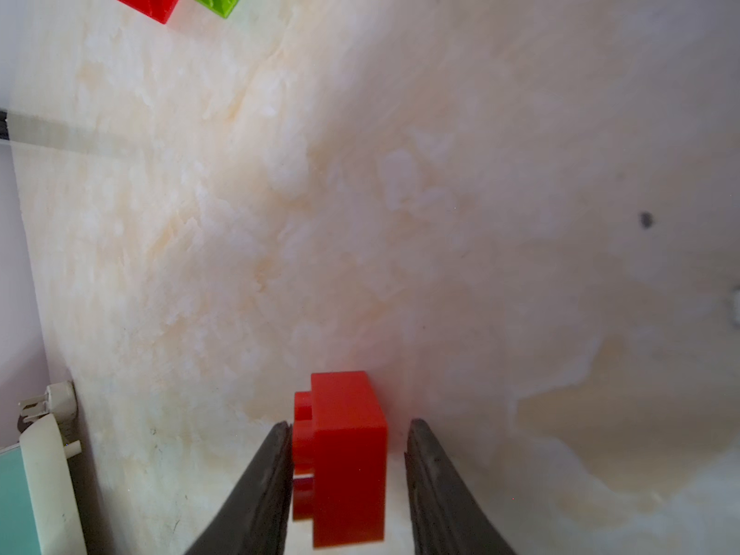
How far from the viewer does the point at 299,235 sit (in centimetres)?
12.1

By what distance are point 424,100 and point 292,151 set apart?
5.4 cm

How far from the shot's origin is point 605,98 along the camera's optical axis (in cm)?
7.1

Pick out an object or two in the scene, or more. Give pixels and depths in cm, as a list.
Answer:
- small red brick (345, 456): 8.2 cm

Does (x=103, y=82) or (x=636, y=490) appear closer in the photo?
(x=636, y=490)

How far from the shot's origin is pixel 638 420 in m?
0.075

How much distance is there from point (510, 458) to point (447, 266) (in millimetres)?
52

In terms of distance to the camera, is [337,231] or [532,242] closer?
[532,242]

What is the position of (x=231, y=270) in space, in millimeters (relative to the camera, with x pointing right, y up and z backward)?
(-68, 3, -146)

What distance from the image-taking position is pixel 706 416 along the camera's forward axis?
6.9 cm

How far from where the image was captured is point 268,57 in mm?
120

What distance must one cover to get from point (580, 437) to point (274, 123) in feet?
0.448

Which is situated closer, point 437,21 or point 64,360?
point 437,21

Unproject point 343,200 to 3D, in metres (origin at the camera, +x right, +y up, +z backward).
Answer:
(-0.010, 0.026, -0.109)

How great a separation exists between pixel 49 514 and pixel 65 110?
33.5cm

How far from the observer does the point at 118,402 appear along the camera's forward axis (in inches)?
9.46

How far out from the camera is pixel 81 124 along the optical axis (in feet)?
0.766

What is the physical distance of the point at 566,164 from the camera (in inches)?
2.99
